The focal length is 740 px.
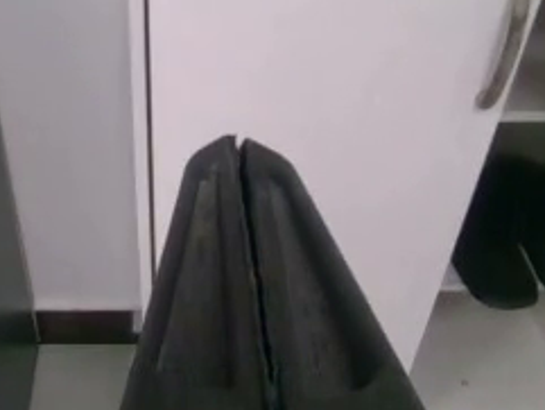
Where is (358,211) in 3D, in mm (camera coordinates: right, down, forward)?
(74, 6, 688)

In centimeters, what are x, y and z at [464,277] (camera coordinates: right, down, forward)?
(19.3, 7.4, 79.4)

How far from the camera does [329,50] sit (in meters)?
0.560

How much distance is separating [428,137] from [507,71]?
8.4cm

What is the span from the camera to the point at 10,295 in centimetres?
94.4

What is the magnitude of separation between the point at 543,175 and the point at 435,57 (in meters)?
0.372

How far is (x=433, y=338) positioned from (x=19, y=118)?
0.599 m

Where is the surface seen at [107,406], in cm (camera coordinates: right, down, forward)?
(-24.1, 29.1, 105.8)

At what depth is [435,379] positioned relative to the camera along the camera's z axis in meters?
0.963

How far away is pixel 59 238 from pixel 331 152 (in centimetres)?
51.8

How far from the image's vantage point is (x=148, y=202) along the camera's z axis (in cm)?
66.1

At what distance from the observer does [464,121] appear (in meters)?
0.622

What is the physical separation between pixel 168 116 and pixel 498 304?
39.2 cm

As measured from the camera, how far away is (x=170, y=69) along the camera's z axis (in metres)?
0.562

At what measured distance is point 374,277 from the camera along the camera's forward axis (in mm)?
735

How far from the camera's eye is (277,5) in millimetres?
529

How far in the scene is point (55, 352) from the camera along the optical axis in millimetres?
1100

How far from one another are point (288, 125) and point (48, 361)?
26.20 inches
